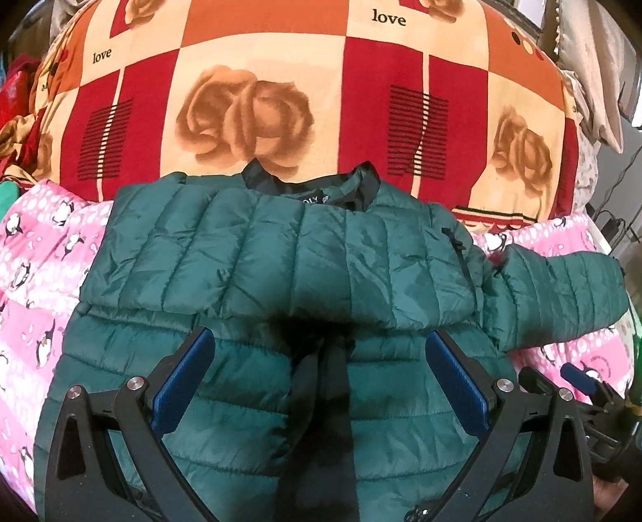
Query: Tell me how far into the scene the point at column 463, row 91 sits, measured from the camera. Report lengths in cm. Leave out the unit.
Result: 30.4
Query: Tell me how far into the scene the point at column 170, row 72 sits, measured from the camera. Report lengths in cm. Leave out the unit.
Result: 26.3
Query: Tell me how far into the scene the point at column 406, row 144 sits, measured from the camera. Report lengths in cm. Leave out the unit.
Result: 33.1
Query: Tell me how far into the scene the point at column 102, row 300 sits, measured from the camera. Report lengths in cm. Leave out the unit.
Result: 15.9
Query: Tell me how far into the scene the point at column 259, row 111 sits, measured from the camera. Report lengths in cm. Leave out the unit.
Result: 29.9
Query: Tell me how far into the scene the point at column 190, row 161 sits, measured from the camera. Report lengths in cm. Leave out the unit.
Result: 30.9
